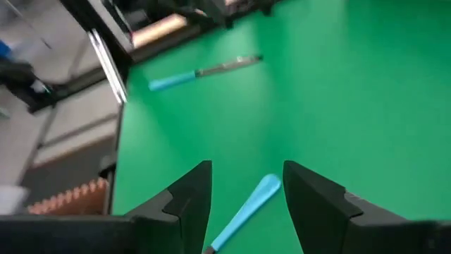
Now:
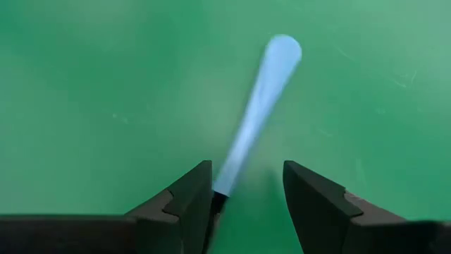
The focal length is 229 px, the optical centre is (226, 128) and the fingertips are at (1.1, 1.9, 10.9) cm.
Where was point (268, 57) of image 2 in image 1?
[260, 184]
